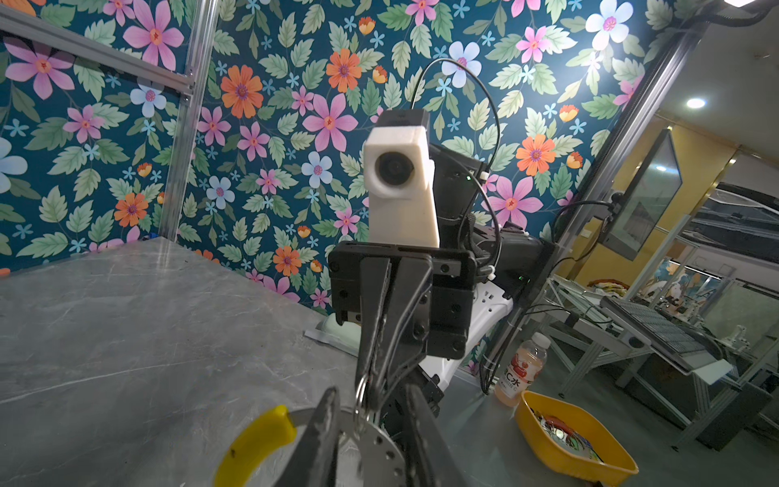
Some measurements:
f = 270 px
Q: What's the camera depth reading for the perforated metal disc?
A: about 6.8 cm
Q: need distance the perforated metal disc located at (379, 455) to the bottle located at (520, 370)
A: about 77.3 cm
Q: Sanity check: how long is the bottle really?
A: about 19.7 cm
